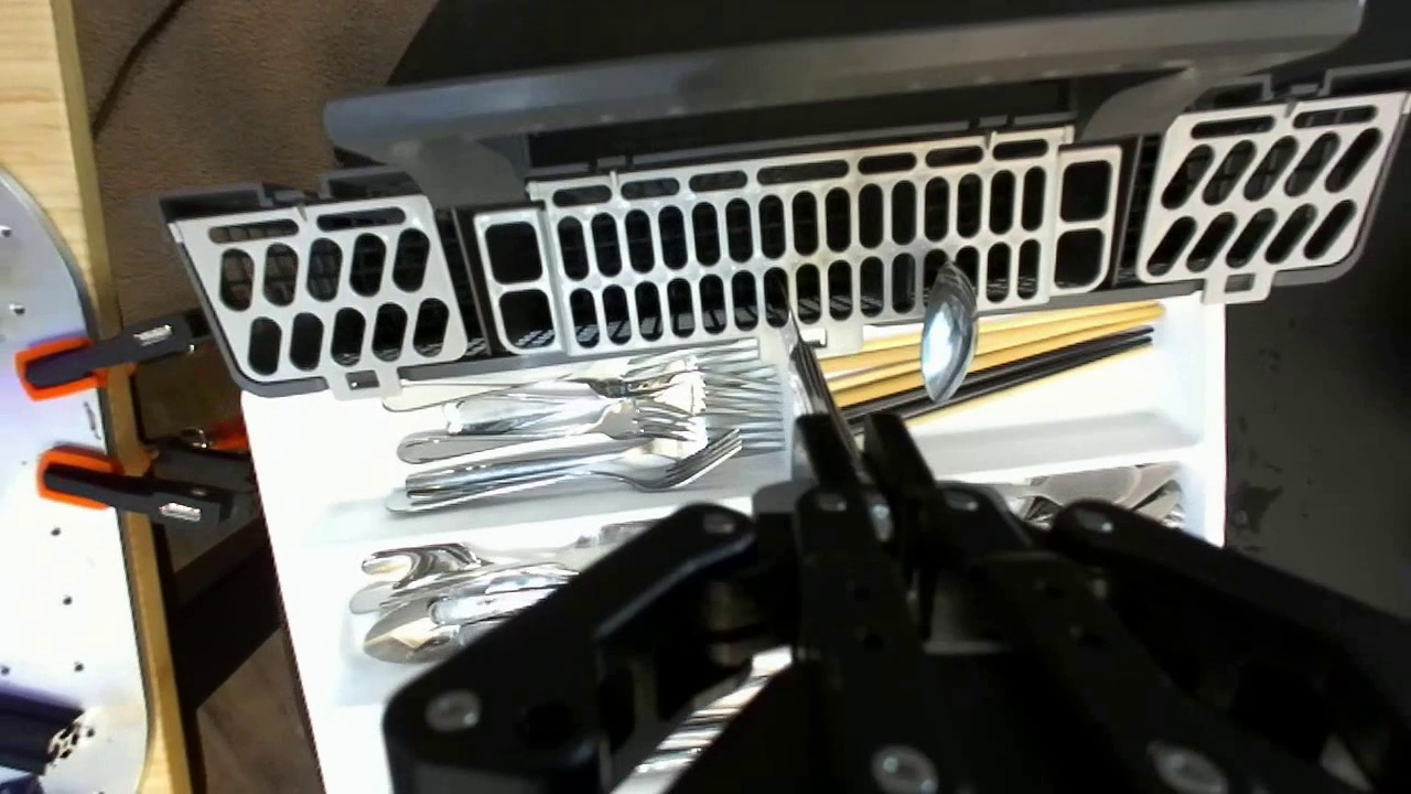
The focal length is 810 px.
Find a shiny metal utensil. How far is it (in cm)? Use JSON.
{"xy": [948, 326], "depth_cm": 28.2}
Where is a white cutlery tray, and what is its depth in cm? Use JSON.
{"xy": [1129, 411], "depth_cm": 46.8}
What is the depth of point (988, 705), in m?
0.088
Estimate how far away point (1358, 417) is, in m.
0.480
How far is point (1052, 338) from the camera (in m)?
0.457
